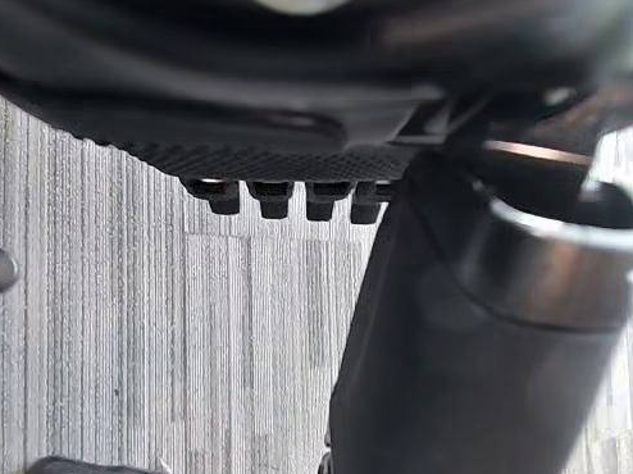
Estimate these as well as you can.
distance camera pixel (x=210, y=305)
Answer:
Estimated at 59.0 cm.
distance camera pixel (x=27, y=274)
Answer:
Estimated at 49.2 cm.
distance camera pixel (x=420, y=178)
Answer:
Estimated at 5.8 cm.
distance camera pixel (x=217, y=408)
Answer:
Estimated at 58.6 cm.
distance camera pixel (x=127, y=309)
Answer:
Estimated at 53.9 cm.
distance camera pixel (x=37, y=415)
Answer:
Estimated at 48.6 cm.
